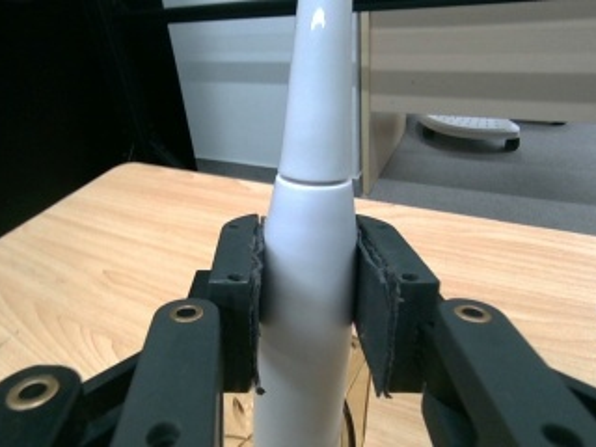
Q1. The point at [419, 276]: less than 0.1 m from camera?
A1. yes

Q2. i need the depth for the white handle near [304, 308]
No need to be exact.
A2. about 0.09 m

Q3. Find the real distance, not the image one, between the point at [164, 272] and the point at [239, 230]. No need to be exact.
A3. about 0.26 m

